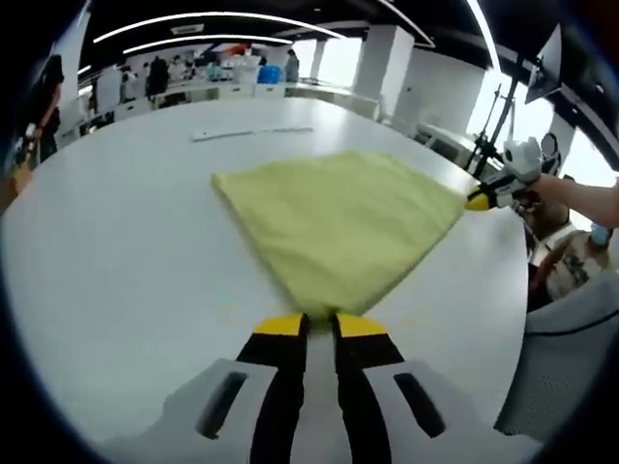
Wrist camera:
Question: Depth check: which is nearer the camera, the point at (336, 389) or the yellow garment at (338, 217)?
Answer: the point at (336, 389)

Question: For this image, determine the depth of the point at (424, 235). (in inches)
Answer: ~8.6 in

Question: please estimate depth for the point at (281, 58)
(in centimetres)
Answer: ~409.7 cm

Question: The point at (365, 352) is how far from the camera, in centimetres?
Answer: ~7.2 cm

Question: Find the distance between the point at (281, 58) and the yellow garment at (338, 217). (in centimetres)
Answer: ~610.6 cm

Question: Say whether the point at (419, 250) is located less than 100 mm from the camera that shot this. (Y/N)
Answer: N

